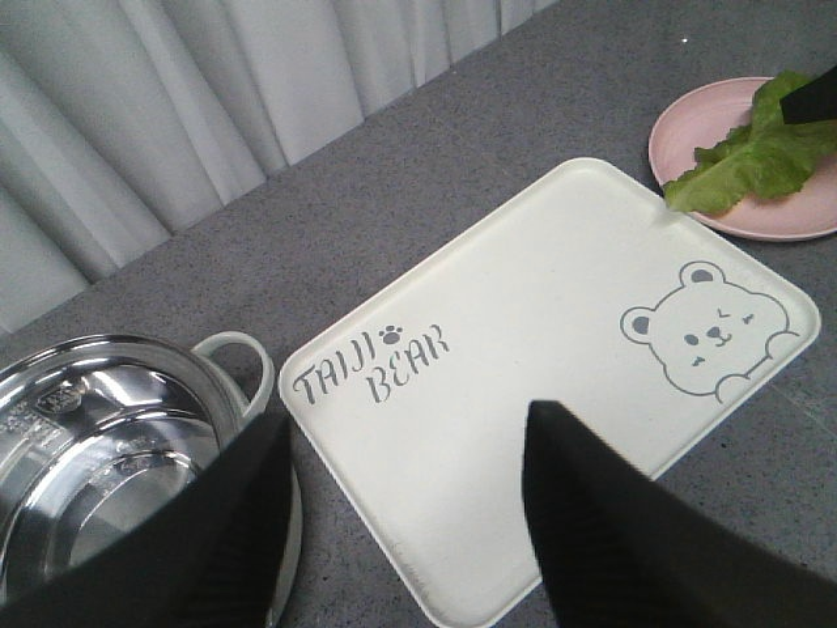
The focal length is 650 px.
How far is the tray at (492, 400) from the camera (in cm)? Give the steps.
Real size ≈ 38.1 cm
Endpoints: (361, 517), (695, 221)
Size in the image = √((695 − 361)² + (517 − 221)²) = 446 px
Distance = focal length × real size ÷ size in the image = 650 × 38.1 ÷ 446 = 55.5 cm
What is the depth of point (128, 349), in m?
0.459
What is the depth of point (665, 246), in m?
0.576
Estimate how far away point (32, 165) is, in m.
0.577
